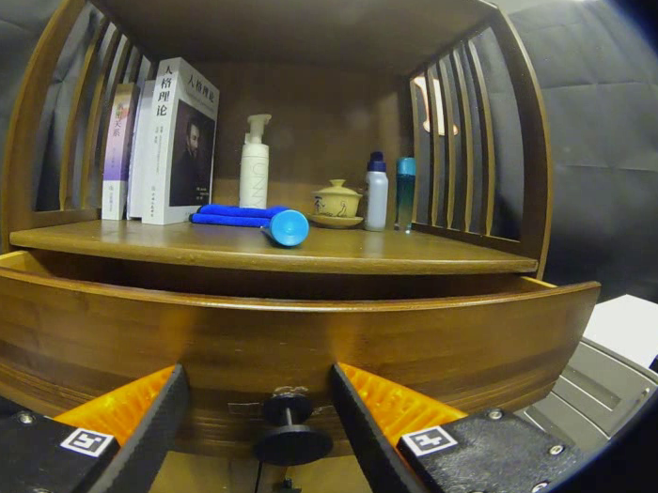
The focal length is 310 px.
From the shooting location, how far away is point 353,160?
584mm

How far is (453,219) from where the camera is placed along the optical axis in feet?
1.523

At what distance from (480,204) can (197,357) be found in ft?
1.308

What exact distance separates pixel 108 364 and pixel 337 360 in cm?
12.3

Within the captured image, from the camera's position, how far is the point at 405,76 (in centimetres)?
54.9

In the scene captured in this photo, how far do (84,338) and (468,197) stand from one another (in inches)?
18.32

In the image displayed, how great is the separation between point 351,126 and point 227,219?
344 mm

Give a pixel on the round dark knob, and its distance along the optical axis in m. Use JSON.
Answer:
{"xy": [291, 436], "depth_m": 0.106}

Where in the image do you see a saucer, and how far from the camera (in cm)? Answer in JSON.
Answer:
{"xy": [336, 223], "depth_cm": 46.3}

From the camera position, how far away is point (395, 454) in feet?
0.235

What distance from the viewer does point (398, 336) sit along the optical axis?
0.151 metres

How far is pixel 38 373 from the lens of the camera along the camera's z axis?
0.113 metres

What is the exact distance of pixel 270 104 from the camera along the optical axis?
52.7 cm

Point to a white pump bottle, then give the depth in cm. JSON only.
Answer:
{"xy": [255, 163], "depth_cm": 44.2}

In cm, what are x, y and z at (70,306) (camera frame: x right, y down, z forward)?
(-12.9, 3.8, 11.4)

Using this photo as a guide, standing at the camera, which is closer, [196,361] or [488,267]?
[196,361]

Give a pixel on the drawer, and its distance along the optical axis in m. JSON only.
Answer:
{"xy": [259, 341], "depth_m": 0.136}

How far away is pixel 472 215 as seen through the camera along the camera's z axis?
0.415 m

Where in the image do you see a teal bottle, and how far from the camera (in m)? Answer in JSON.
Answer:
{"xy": [405, 192], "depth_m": 0.520}

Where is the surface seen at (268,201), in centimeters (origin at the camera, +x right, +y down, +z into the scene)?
(-11.1, -9.7, 56.2)

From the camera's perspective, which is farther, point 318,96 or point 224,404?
point 318,96

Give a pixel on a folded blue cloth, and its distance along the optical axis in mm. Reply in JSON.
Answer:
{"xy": [236, 212], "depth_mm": 403}

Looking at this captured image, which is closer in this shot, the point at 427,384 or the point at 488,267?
the point at 427,384
